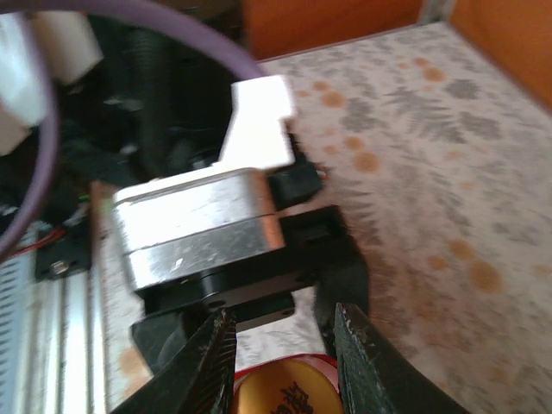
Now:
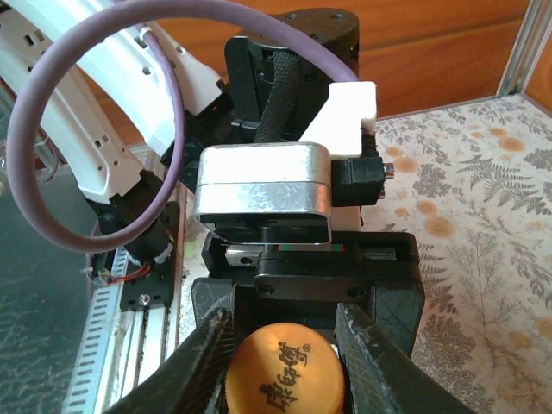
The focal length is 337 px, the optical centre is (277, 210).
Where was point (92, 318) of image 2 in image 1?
[2, 294]
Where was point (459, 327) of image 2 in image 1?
[383, 257]
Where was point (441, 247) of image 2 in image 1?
[367, 182]
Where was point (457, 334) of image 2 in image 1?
[381, 264]
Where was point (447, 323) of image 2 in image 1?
[372, 255]
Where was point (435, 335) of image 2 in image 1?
hidden
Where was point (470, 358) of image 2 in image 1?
[392, 284]
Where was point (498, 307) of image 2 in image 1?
[418, 235]
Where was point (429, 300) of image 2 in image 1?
[357, 235]
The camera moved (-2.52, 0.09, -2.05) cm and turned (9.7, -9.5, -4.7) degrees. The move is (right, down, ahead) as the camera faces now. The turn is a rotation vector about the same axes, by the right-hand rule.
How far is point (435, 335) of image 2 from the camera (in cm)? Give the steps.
Same point in image 1: hidden, so can't triangulate
Estimated depth ≈ 38.8 cm
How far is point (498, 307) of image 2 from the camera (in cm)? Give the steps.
Same point in image 1: (418, 235)
Lens distortion: small
Without the rotation = (418, 235) rotated by (-9.7, 9.5, 4.7) degrees = (490, 314)
Parallax in x = 490 - 498 = -8 px, too small to triangulate
Estimated depth ≈ 40.0 cm
